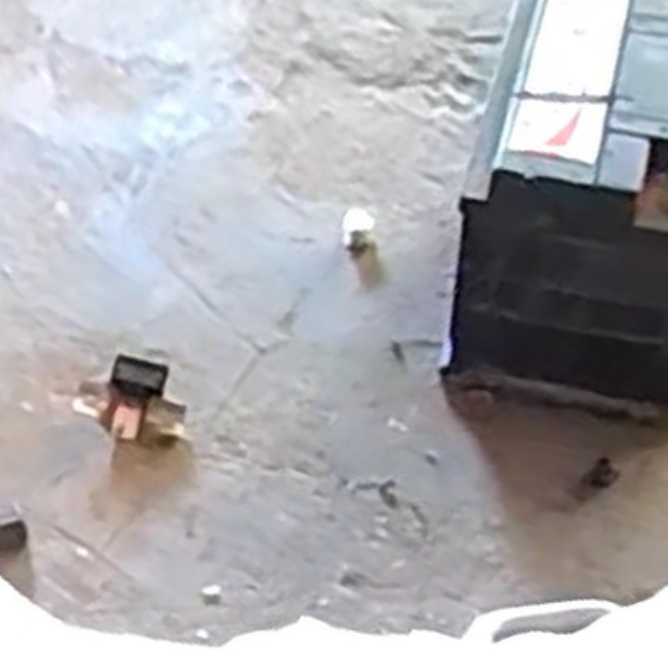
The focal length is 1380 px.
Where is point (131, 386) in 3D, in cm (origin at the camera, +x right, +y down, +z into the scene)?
(-13.3, 3.4, 90.2)

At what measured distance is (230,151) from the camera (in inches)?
43.78

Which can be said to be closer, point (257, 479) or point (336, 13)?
point (257, 479)

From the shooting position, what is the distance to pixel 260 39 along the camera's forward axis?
1.224 m

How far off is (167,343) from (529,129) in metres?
0.293

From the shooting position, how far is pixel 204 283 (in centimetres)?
100.6

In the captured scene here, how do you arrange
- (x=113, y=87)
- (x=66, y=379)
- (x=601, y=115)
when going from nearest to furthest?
(x=601, y=115)
(x=66, y=379)
(x=113, y=87)

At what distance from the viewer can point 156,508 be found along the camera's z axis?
33.87 inches

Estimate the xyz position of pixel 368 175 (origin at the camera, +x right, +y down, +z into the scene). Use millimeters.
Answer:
(26, -123, 1090)

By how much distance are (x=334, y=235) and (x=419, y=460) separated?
0.717 ft

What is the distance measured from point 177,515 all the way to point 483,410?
8.59 inches

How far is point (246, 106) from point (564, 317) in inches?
15.95

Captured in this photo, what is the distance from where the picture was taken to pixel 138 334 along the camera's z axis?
0.968 meters

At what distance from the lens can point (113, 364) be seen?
925 millimetres

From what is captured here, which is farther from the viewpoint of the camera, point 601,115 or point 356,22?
point 356,22

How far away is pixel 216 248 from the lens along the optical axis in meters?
1.030

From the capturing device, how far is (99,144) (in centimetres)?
112.1

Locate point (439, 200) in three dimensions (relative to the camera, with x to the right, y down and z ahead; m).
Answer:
(0.080, -0.101, 1.065)

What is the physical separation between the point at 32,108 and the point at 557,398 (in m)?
0.521

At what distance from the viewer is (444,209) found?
1.056 m

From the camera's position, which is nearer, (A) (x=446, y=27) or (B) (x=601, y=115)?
(B) (x=601, y=115)

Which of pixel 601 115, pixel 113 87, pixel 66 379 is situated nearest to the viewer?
pixel 601 115

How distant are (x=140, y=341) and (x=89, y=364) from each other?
1.69 inches
